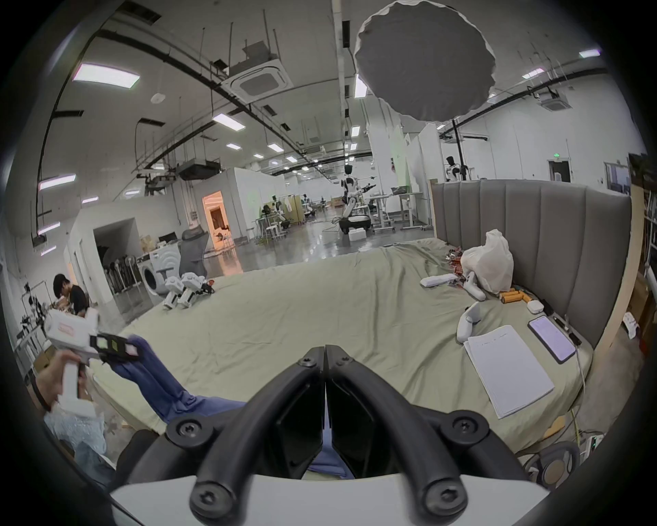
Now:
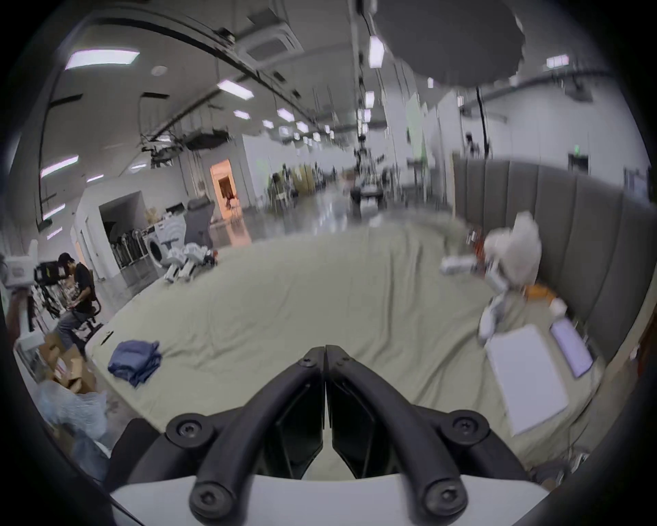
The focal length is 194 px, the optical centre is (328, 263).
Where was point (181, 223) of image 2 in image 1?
[175, 252]
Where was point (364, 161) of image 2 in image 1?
[352, 190]
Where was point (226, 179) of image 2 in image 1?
[218, 210]
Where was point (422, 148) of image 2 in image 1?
[406, 175]
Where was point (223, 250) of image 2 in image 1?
[219, 279]
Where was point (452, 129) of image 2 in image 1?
[433, 155]
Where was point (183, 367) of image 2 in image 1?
[188, 382]
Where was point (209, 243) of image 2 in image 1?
[204, 273]
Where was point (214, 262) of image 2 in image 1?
[211, 290]
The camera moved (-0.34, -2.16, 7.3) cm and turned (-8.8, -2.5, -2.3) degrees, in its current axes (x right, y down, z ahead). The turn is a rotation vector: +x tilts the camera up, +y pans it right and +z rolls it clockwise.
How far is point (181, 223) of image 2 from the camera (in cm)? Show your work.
In image 1: (175, 252)
Lens distortion: too large to triangulate
Depth ≈ 236.4 cm
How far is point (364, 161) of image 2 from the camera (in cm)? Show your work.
In image 1: (352, 190)
Lens distortion: too large to triangulate
Depth ≈ 367.4 cm
